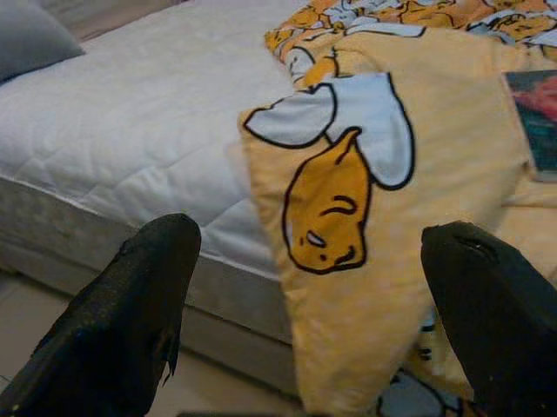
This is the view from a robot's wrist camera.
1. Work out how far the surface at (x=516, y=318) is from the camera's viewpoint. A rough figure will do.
0.06 m.
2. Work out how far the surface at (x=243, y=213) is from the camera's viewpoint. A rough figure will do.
0.47 m.
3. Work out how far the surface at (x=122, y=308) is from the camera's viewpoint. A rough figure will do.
0.06 m.
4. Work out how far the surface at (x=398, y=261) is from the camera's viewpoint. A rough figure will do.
0.32 m.
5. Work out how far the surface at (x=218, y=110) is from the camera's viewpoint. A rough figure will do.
0.60 m.
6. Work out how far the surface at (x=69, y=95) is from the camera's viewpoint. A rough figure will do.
0.79 m.
